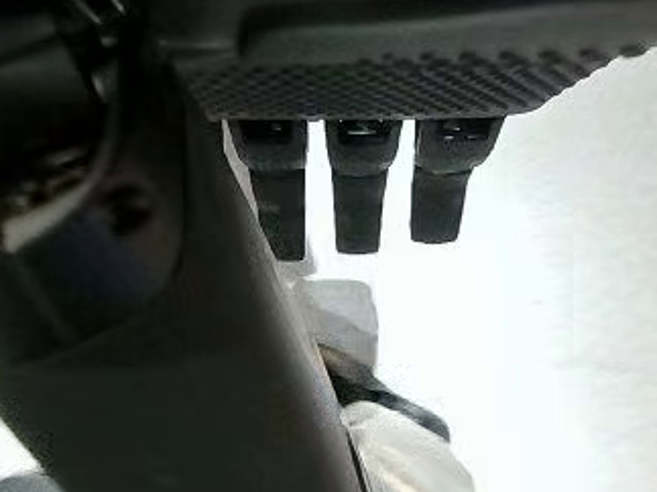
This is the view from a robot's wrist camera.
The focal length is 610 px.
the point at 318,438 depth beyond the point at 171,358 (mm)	25
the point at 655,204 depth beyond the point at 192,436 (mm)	576
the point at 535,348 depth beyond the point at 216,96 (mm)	564
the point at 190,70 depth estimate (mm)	66
